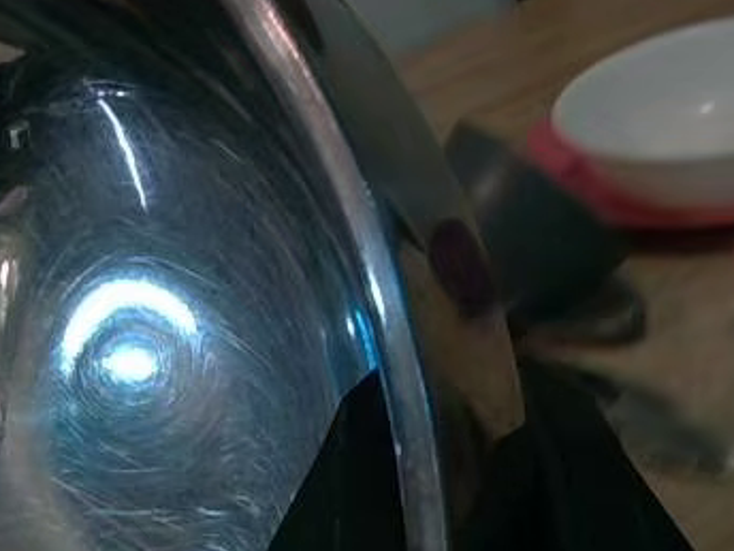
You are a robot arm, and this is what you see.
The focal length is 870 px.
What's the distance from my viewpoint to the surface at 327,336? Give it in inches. Roughly 5 in.
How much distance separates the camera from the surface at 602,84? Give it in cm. I'd say 45 cm.
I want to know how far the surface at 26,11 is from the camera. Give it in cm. The depth is 13 cm.
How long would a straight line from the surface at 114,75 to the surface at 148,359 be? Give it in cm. Roughly 4 cm in a straight line.
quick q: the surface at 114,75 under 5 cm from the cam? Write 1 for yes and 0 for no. 0
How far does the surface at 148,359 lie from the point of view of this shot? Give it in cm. 13 cm, roughly.
